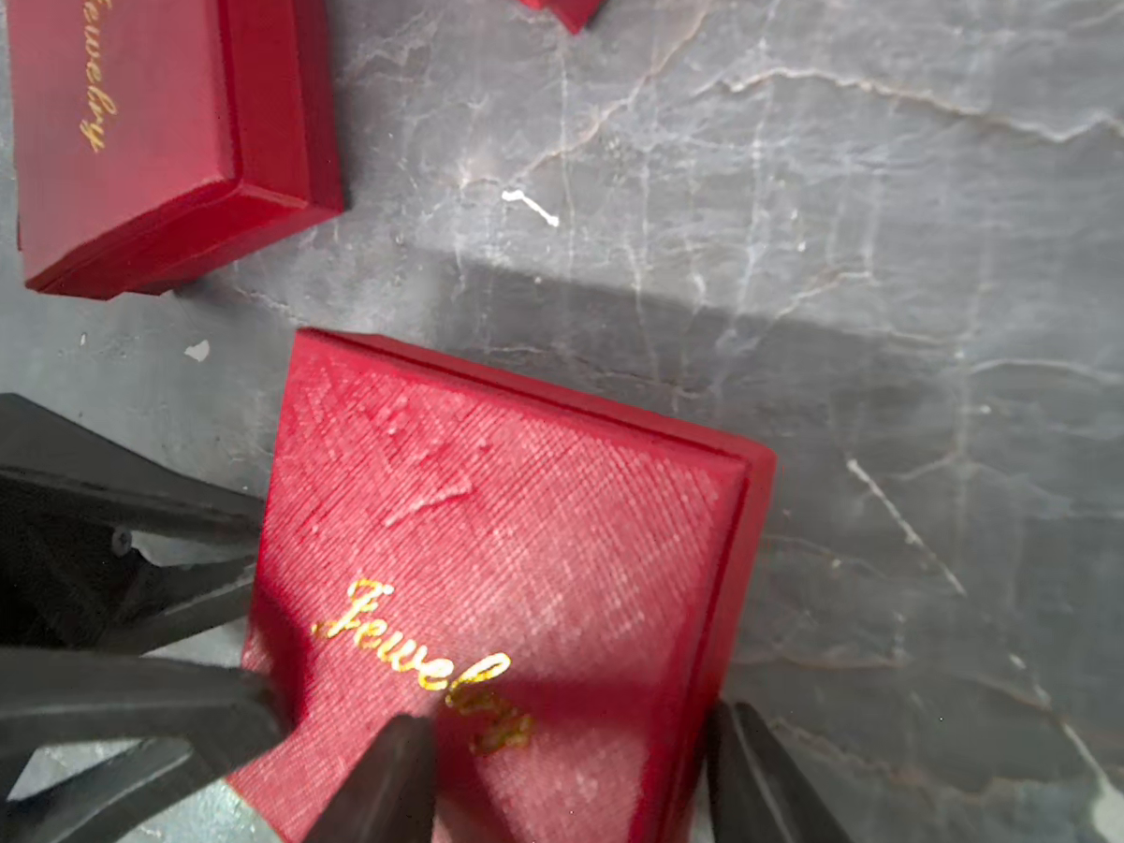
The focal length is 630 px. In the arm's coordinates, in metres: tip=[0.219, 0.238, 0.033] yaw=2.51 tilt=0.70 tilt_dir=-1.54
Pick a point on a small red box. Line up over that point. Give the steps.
Small red box: at (167, 8)
Where the gripper would land: (573, 736)
Offset right in the picture ≈ -0.092 m
Offset up in the picture ≈ 0.125 m
Picture right, in the arm's axes = (cos(yaw), sin(yaw)) = (cos(2.51), sin(2.51)) = (-0.807, 0.590)
Picture up, in the arm's axes = (-sin(yaw), cos(yaw)) = (-0.590, -0.807)
Move = offset right · picture right + offset up · picture up = -0.092 · (-0.807, 0.590) + 0.125 · (-0.590, -0.807) = (0.000, -0.155) m
New position = tip + move = (0.219, 0.238) + (0.000, -0.155) = (0.219, 0.083) m
Length of the move = √(0.000² + (-0.155)²) = 0.155 m
Lined up already (within 0.02 m)? 0.155 ≥ 0.02, so no
